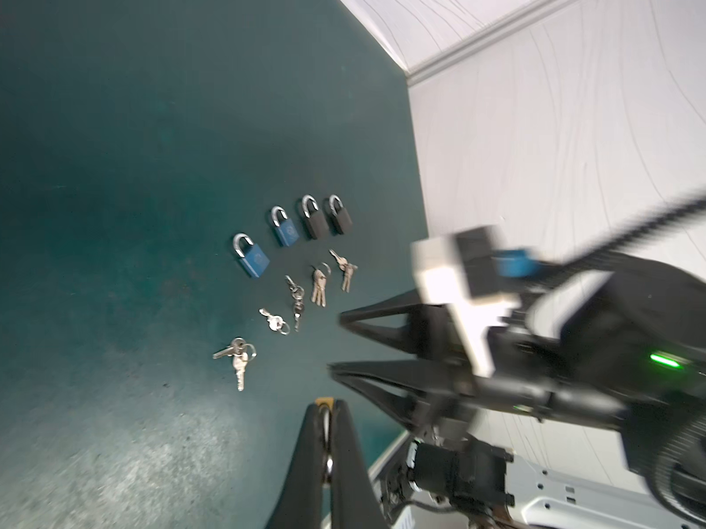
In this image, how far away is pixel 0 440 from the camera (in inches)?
5.58

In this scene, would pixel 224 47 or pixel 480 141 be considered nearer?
pixel 224 47

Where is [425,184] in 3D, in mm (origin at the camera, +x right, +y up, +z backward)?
(187, 202, -809)

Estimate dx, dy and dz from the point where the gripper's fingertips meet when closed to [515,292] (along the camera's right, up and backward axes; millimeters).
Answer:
(104, 33, -89)

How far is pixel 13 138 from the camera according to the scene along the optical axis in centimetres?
15.3

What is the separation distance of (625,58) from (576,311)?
66.0cm

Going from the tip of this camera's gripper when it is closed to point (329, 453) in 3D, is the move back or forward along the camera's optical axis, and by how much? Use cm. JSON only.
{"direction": "back", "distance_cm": 2.1}

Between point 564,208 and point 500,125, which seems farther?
point 500,125

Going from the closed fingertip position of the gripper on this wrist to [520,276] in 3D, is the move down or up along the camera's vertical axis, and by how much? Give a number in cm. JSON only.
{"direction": "up", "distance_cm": 4.2}

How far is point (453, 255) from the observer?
18.0 centimetres

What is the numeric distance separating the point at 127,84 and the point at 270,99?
0.528 feet

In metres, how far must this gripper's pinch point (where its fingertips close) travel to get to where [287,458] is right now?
0.26

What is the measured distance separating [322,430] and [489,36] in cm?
86.5

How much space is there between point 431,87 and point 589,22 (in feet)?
1.02

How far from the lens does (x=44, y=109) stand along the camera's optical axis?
0.546 ft

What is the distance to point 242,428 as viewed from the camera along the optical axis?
266 mm

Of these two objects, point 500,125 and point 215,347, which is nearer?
point 215,347

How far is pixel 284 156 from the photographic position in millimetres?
350

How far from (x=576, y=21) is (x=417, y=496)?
882 mm

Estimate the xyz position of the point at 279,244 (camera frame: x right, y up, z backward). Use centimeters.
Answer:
(-8.5, 2.2, -33.0)

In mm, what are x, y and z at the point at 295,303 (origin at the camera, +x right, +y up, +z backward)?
(-68, -41, -340)

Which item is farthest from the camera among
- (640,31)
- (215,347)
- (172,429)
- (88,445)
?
(640,31)

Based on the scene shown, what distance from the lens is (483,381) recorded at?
0.717 feet

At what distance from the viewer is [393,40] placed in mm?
666

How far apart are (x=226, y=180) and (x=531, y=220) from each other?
2.152 ft

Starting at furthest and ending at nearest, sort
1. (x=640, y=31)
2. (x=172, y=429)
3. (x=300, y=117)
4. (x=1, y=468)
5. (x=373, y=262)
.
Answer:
(x=640, y=31)
(x=373, y=262)
(x=300, y=117)
(x=172, y=429)
(x=1, y=468)

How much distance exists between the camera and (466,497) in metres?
0.44
